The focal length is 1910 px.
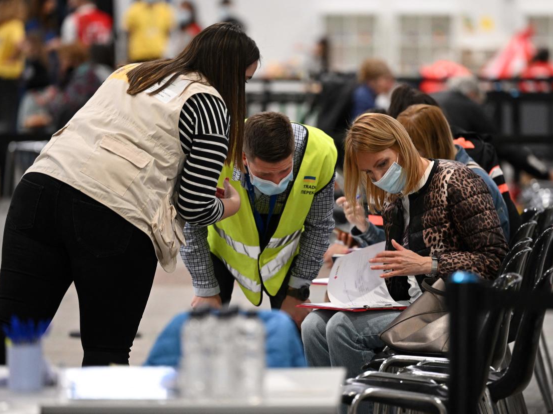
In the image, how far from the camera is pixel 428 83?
2207 centimetres

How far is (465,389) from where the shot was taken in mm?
4220

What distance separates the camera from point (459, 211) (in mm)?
6018

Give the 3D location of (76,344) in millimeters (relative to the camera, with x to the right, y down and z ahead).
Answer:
(-1038, 716, 9887)

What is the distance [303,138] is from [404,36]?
2973cm

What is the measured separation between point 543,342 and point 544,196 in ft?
16.6

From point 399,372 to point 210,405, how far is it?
2365 millimetres

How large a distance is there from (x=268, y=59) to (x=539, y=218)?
30630 mm

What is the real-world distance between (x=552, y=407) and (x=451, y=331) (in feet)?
11.8

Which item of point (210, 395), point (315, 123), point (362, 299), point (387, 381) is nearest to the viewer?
point (210, 395)

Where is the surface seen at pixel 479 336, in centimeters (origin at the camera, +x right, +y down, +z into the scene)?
(53, 34, 499)

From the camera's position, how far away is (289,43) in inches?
1459

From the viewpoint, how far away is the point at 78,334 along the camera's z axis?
33.4 ft

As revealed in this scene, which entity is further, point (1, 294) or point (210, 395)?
point (1, 294)

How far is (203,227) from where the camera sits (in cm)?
688

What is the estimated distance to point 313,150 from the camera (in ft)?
22.1

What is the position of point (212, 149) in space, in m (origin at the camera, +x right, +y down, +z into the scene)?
(-0.18, -0.16, 5.42)

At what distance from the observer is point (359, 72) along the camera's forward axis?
17894mm

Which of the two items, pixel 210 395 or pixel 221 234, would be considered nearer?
pixel 210 395

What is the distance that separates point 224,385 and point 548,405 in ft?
14.3

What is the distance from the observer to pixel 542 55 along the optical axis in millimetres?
25374

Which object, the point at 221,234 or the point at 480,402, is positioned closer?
the point at 480,402

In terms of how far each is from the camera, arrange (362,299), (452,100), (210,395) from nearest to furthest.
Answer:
(210,395) < (362,299) < (452,100)
